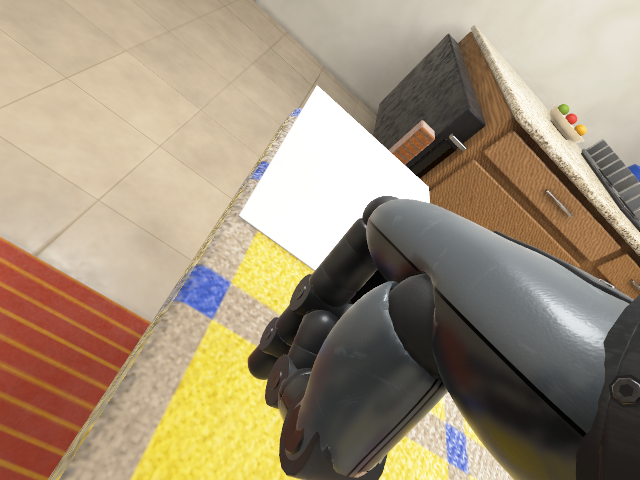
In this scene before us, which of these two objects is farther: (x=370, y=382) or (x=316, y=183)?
(x=316, y=183)

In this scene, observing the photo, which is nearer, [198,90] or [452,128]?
[452,128]

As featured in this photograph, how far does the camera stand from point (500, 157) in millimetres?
1460

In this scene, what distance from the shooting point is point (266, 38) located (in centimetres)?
250.6

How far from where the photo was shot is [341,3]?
2614 mm

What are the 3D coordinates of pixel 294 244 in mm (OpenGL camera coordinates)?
(-28, -5, -408)

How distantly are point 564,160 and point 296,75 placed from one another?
1.734 meters

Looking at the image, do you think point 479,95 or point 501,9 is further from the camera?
point 501,9

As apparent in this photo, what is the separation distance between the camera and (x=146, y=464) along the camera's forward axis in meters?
0.224

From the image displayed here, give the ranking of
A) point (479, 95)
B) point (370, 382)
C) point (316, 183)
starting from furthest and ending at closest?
point (479, 95), point (316, 183), point (370, 382)

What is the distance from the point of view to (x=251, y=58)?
7.294 feet

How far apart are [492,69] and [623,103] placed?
165.3 cm

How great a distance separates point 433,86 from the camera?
200.7 cm

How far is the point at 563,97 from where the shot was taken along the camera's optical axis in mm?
2724

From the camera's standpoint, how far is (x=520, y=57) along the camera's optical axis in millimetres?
2615

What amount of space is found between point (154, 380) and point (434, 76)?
2.241 metres

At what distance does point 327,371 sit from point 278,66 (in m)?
2.588

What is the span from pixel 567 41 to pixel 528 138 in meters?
1.681

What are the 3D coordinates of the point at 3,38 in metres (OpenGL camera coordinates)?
(-1.028, 0.655, -1.216)

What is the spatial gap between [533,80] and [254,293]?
3.080 m

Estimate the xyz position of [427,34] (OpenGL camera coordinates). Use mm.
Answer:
(757, 1446, -2634)

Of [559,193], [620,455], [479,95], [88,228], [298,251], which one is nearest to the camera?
[620,455]

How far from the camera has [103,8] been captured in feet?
5.279
